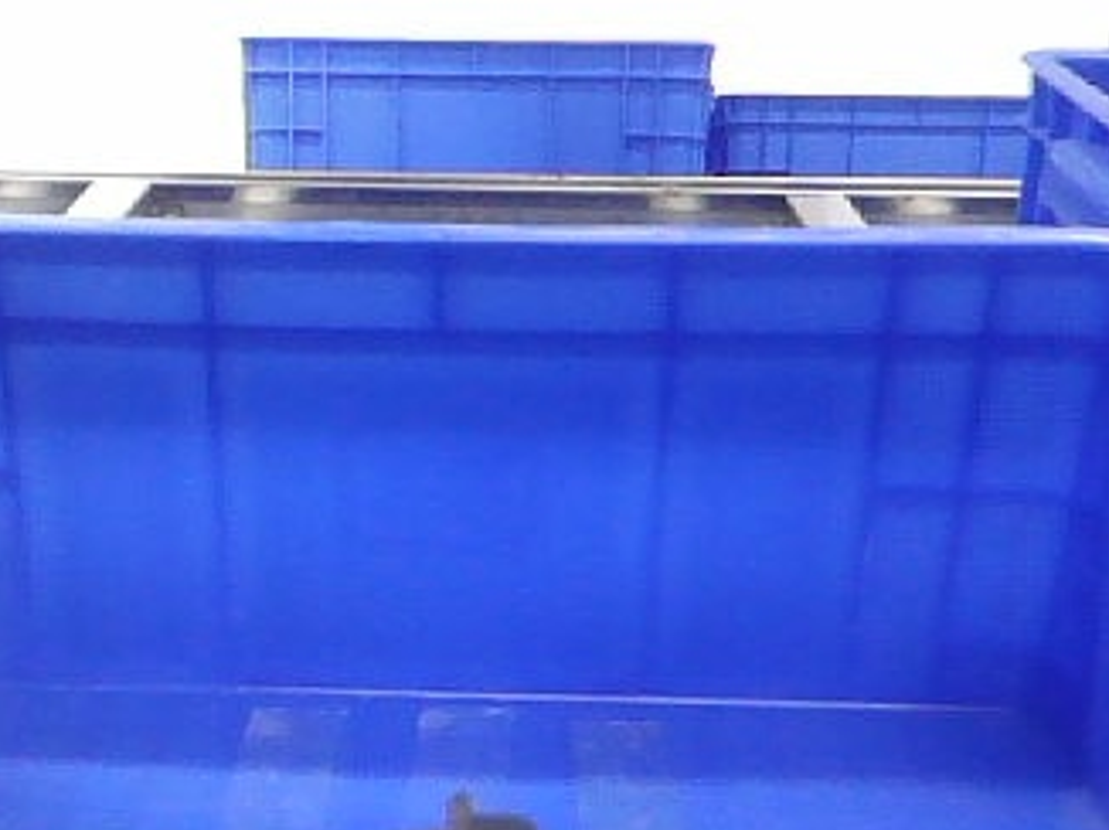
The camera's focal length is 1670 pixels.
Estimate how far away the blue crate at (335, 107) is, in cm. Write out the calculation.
Real size: about 42.6 cm
Edges: (245, 103), (708, 109)
Size in pixels = sqrt((708 - 245)^2 + (109 - 103)^2) = 463 px
Distance = focal length * real size / size in pixels = 1670 * 42.6 / 463 = 153.7 cm
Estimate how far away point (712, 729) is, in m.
0.54
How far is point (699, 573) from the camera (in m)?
0.54
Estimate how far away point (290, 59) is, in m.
1.54
